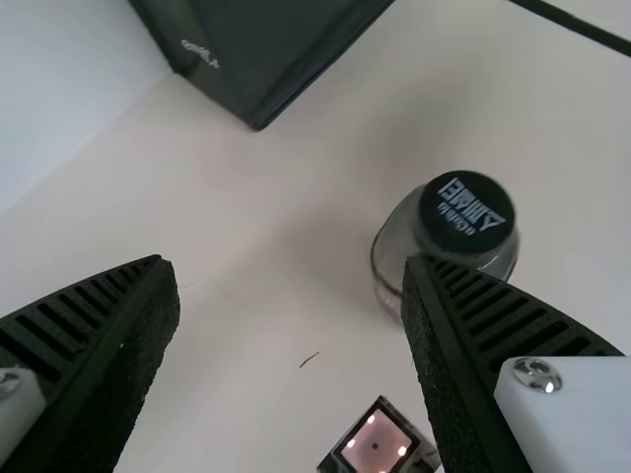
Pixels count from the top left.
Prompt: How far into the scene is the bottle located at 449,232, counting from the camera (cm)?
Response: 15.4 cm.

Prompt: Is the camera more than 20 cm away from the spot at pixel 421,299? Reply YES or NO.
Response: NO.

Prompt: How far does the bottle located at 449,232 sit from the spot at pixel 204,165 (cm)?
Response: 27.1 cm.

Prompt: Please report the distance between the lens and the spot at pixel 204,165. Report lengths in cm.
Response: 36.4 cm.

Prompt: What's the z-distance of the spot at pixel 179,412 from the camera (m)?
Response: 0.294 m.

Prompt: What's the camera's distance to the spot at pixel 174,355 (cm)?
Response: 30.8 cm.

